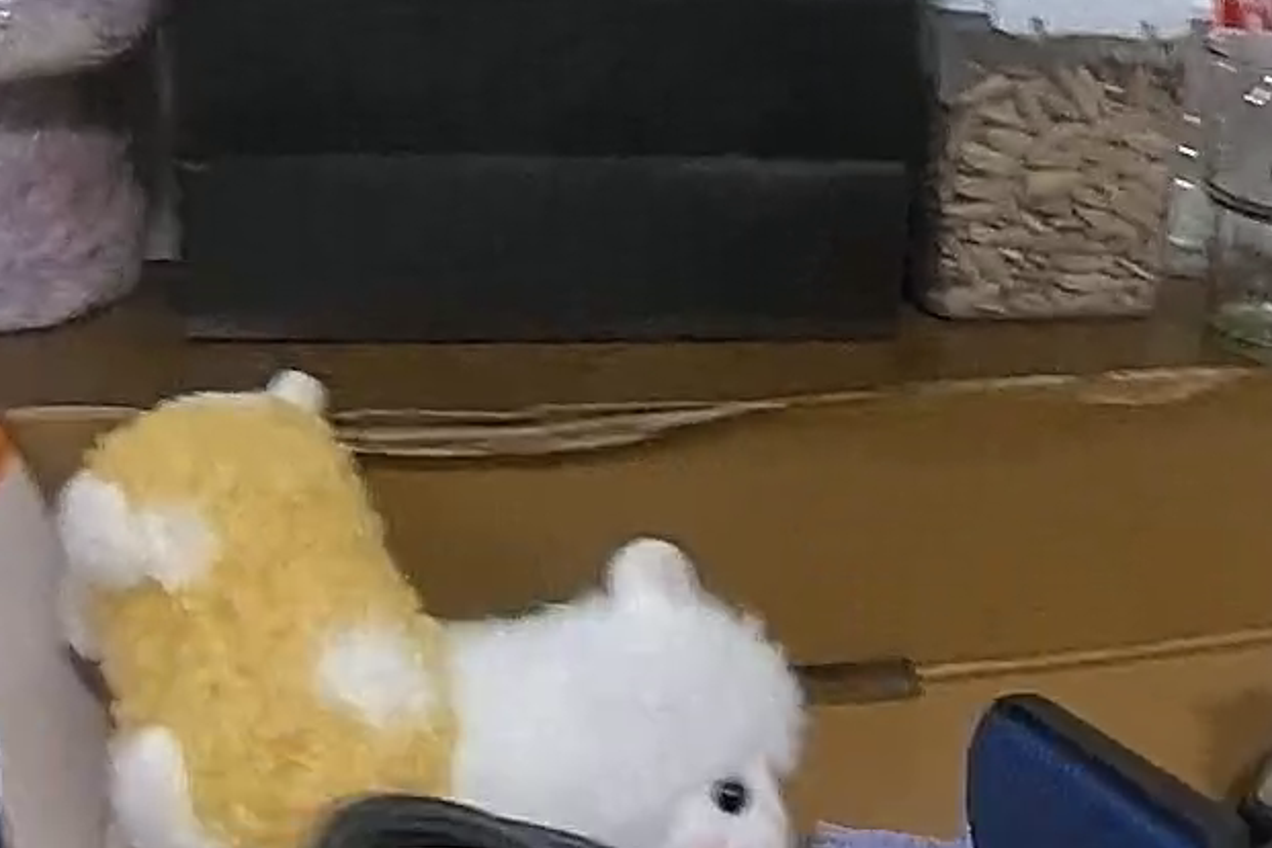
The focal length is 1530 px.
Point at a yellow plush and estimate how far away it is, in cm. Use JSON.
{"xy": [240, 603], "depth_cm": 23.8}
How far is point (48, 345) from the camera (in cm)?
53.5
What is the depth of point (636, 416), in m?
0.30
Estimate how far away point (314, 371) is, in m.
0.52
